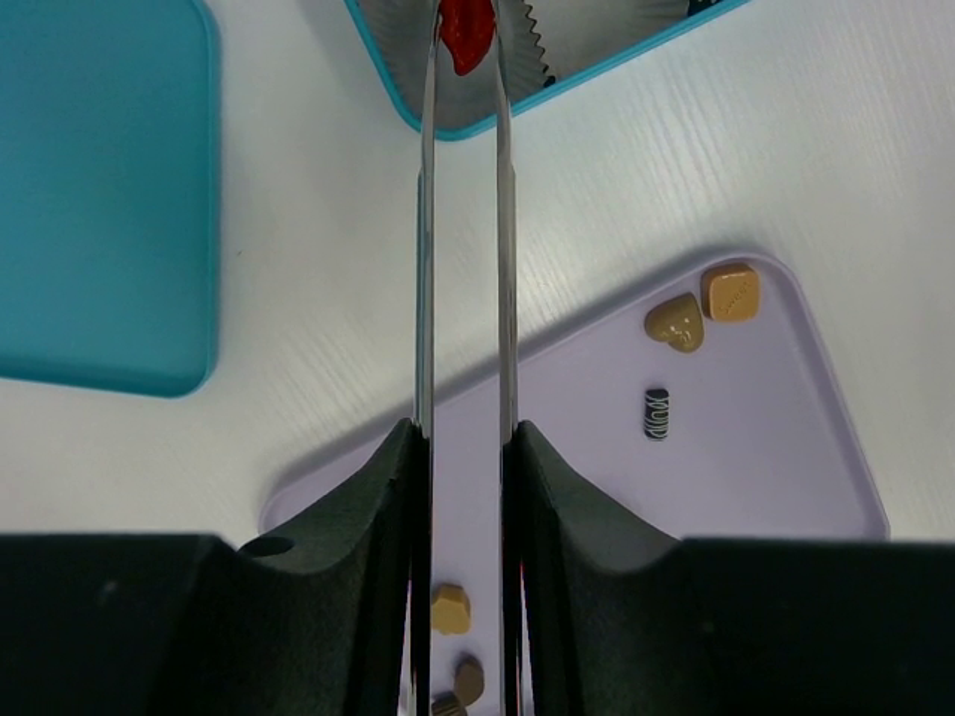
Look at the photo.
in the picture, is the lilac tray located at (x=761, y=458) down or up relative to the teal lid located at (x=108, y=81)? Answer: down
In the picture, would the teal lid located at (x=108, y=81) be moved right or left to get to the lilac tray located at (x=761, y=458)? Answer: right
Would advancing the gripper 3.9 centimeters along its pointing direction carry the fingertips beyond the point level with the lilac tray located at (x=761, y=458)? Yes or no? Answer: no
Does a 36 centimeters forward stroke of the gripper carry the fingertips past the teal lid located at (x=108, y=81)? Yes or no? Answer: yes
